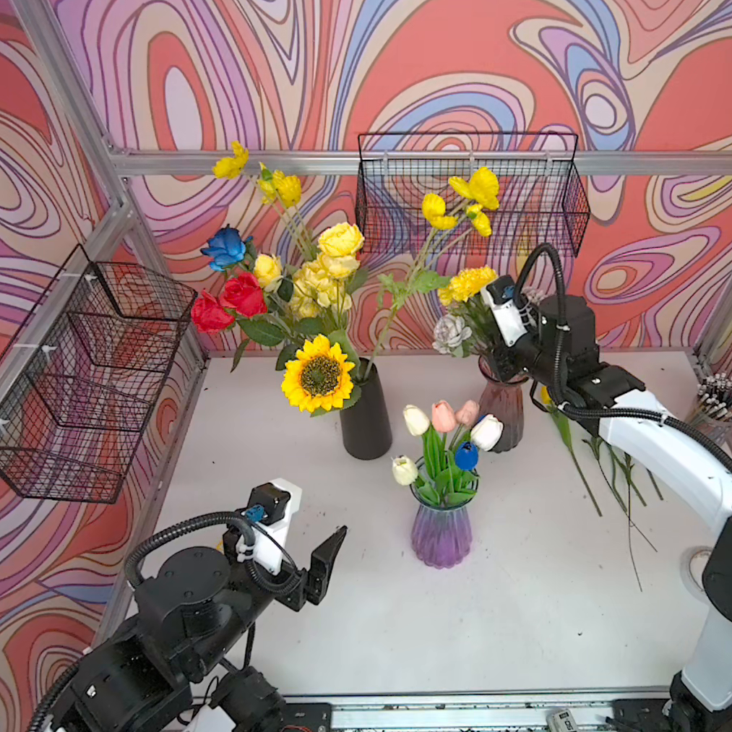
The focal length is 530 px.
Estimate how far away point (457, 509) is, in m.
0.735
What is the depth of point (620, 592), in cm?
88.0
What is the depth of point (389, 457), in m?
1.055
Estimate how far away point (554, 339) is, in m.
0.633
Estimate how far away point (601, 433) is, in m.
0.619
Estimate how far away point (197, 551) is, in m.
0.463
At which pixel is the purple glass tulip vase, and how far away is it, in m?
(440, 540), 0.965 m
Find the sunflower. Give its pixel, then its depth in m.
(316, 380), 0.667 m
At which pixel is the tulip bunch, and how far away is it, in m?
(451, 439), 0.778 m
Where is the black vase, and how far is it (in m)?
(366, 423), 0.986 m
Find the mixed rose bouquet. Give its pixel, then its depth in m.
(269, 303), 0.708 m
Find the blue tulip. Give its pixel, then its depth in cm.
(468, 454), 67.6 cm
